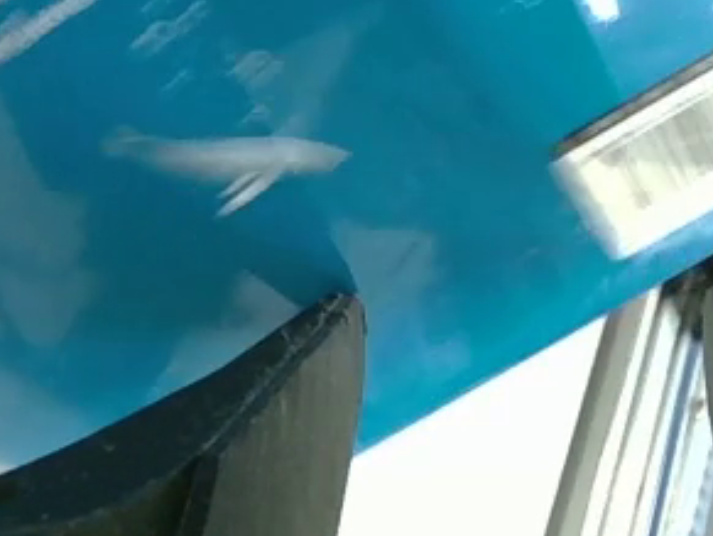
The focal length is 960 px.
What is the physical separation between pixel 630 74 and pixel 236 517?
0.273ft

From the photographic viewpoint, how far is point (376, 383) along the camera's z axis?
0.543 ft

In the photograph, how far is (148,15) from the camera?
0.118 m

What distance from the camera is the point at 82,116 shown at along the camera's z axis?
0.123 meters

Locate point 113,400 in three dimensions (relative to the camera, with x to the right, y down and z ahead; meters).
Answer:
(-0.036, 0.020, 0.157)

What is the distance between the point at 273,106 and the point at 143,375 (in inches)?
1.99

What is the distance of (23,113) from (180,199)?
0.075 feet

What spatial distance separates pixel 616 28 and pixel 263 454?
2.97 inches

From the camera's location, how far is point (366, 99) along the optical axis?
13.1 cm

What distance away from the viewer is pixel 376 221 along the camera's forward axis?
0.143m

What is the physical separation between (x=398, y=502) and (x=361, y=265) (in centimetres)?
14.0

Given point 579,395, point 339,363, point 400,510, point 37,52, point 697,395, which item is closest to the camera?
point 37,52

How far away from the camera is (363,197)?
14.0 centimetres

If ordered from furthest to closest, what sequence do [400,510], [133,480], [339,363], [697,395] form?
[697,395] → [400,510] → [339,363] → [133,480]

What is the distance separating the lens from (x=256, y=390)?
0.348ft

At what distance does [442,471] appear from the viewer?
290mm

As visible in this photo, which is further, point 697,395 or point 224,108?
point 697,395

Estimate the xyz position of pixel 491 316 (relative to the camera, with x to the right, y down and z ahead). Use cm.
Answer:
(2.3, 0.8, 16.2)

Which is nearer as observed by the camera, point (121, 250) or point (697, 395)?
point (121, 250)

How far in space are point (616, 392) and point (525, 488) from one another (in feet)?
0.247

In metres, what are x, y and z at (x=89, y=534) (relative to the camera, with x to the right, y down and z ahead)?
(-0.017, 0.017, 0.067)

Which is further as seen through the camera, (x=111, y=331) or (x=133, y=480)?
(x=111, y=331)

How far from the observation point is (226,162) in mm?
132
